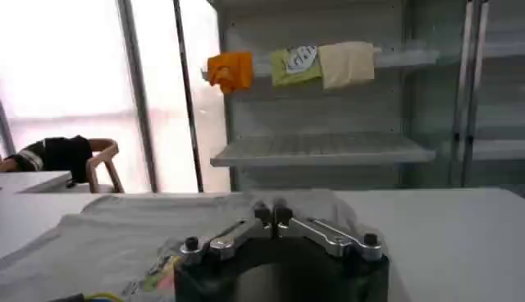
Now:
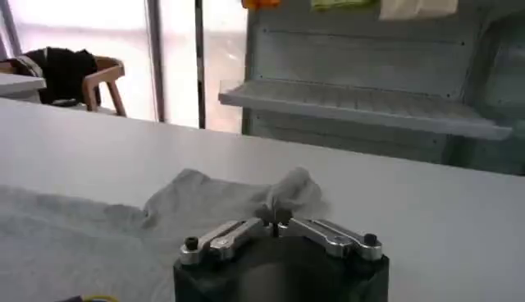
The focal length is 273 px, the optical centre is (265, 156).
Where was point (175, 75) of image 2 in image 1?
[162, 145]
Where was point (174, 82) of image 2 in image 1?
[162, 151]
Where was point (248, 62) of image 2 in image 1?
[228, 127]
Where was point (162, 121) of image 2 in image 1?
[156, 188]
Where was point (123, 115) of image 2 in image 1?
[120, 188]
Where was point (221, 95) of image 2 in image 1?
[212, 160]
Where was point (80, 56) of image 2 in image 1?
[76, 142]
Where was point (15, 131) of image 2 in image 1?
[88, 216]
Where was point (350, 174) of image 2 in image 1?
[315, 206]
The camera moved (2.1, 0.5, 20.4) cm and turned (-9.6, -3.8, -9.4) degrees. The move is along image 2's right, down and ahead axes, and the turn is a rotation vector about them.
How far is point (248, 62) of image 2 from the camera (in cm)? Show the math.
Match in image 1: (228, 127)
Lens distortion: small
Corrected for the turn = (228, 127) rotated by (9.6, 3.8, 9.4) degrees = (255, 76)
Disparity in y = 76 - 62 = 14 px
Pixels from centre = 76 - 156 = -80 px
Depth = (focal length · move down - pixels from centre · move ahead) / disparity = (273 · 0.5 - (-80) · 20.4) / 14 = (136.5 - (-1632)) / 14 = 1768.5 / 14 = 126.3 cm
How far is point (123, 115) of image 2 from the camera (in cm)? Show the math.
Match in image 1: (120, 188)
Lens distortion: small
Corrected for the turn = (120, 188) rotated by (9.6, 3.8, 9.4) degrees = (143, 120)
Disparity in x = 143 - 123 = 20 px
Pixels from centre = 143 - 265 = -122 px
Depth = (focal length · move right - pixels from centre · move ahead) / disparity = (273 · 2.1 - (-122) · 20.4) / 20 = (573.3 - (-2488.8)) / 20 = 3062.1 / 20 = 153.1 cm
